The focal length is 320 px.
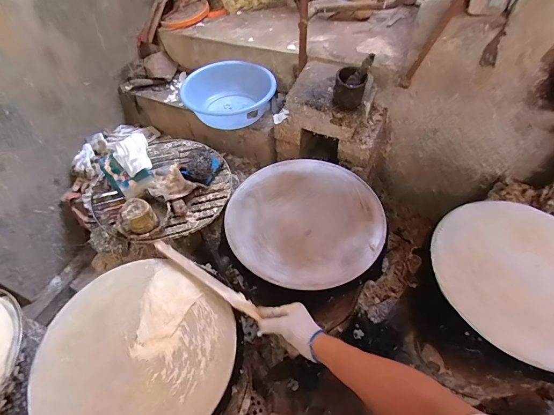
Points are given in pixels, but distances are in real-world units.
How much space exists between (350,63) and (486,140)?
1.872ft

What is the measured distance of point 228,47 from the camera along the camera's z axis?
1374 mm

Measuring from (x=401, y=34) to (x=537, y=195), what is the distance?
32.44 inches

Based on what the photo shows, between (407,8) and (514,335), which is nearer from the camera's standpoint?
(514,335)

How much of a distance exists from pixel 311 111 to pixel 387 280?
0.771 m

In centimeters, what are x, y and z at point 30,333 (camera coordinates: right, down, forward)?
(-58.1, 29.7, 74.5)

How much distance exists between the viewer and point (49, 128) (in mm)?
1244

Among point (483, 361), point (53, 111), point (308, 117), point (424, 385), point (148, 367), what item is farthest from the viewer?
point (53, 111)

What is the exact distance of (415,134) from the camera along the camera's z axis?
4.189ft

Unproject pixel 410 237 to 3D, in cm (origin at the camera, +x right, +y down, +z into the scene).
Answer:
(63.3, 14.1, 149.0)

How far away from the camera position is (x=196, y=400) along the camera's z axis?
0.555 metres

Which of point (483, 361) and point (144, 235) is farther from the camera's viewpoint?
point (144, 235)

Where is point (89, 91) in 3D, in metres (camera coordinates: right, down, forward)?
(-0.794, -0.492, 1.334)

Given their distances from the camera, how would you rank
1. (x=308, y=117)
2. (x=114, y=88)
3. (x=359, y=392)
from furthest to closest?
(x=114, y=88), (x=308, y=117), (x=359, y=392)

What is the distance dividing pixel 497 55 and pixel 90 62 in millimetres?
1480

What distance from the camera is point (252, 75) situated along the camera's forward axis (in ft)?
4.184

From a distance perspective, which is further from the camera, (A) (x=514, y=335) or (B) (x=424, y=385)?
(A) (x=514, y=335)

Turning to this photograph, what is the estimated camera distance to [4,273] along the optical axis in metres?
1.264

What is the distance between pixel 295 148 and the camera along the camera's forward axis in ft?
4.231

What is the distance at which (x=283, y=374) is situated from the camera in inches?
50.63

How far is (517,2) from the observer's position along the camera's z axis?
86.6cm

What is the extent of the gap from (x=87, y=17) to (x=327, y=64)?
0.949 meters

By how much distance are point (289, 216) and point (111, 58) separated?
46.04 inches
